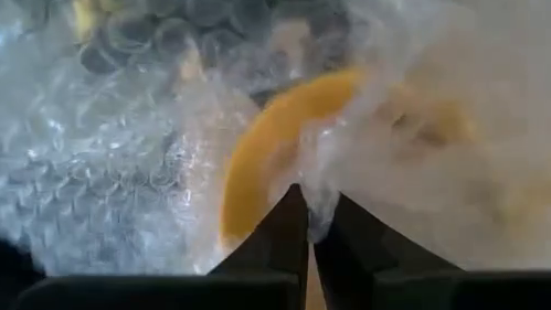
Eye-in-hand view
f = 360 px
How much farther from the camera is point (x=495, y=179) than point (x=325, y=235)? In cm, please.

8.3

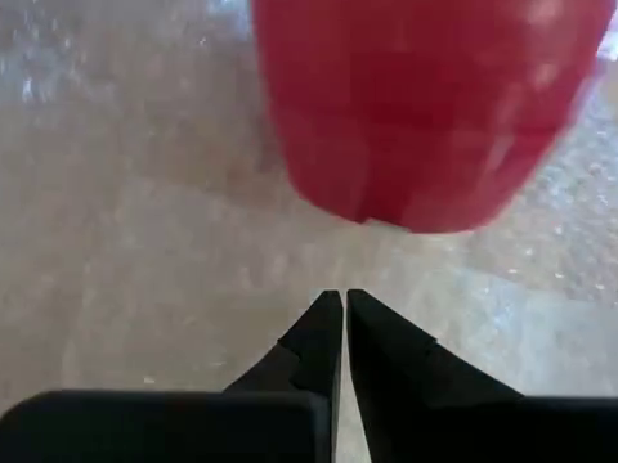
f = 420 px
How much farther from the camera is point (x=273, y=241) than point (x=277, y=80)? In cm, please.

4.0

